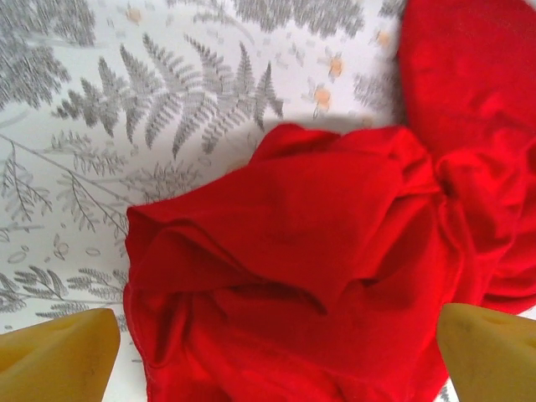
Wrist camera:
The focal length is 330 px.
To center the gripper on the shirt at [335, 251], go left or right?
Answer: Right.
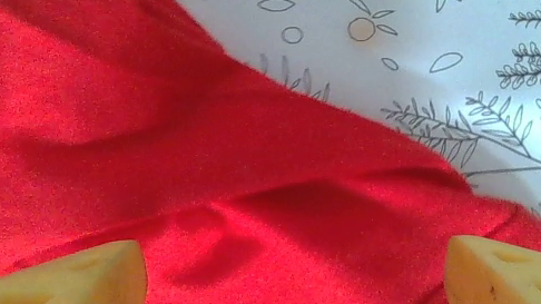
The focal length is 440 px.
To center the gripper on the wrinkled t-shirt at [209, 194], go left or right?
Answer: Left.
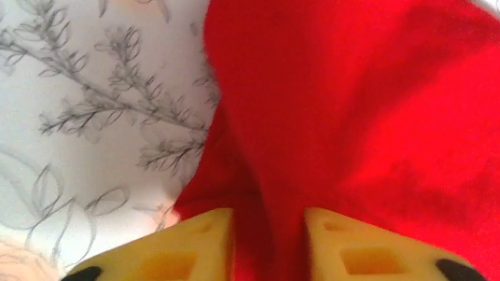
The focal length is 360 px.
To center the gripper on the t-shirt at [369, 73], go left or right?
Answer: Right.
